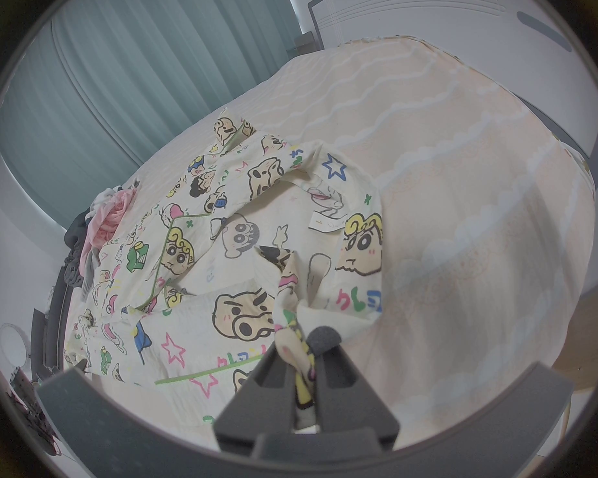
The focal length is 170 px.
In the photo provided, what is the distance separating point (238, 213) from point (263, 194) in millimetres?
33

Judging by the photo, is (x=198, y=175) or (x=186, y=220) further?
(x=198, y=175)

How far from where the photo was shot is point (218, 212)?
16.4cm

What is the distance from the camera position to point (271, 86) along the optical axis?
47.4 cm

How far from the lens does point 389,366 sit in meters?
0.069

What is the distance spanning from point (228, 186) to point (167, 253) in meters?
0.097

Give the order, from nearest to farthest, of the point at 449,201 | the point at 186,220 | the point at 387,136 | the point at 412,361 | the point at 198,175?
the point at 412,361 < the point at 449,201 < the point at 387,136 < the point at 186,220 < the point at 198,175

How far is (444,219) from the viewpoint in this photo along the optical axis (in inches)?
3.58

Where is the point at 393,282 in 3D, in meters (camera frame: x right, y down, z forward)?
(0.055, 0.026, 0.088)

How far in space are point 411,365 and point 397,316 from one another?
2.9 centimetres

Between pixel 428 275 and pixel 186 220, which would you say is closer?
pixel 428 275

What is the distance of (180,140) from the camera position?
2.250 ft

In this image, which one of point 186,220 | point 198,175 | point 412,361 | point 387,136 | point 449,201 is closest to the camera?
point 412,361

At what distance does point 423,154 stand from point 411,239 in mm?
87

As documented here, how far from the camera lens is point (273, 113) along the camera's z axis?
0.303 m

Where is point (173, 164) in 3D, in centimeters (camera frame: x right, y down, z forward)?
(-40.1, -23.6, 43.0)

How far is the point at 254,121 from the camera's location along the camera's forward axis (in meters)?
0.328

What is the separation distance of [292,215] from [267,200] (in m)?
0.036

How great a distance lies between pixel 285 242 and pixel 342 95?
0.829 ft

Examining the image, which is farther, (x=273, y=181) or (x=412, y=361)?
(x=273, y=181)

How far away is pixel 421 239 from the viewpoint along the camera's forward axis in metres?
0.093

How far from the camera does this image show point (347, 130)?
0.575ft

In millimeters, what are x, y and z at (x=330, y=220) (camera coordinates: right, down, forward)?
(23, -13, 123)
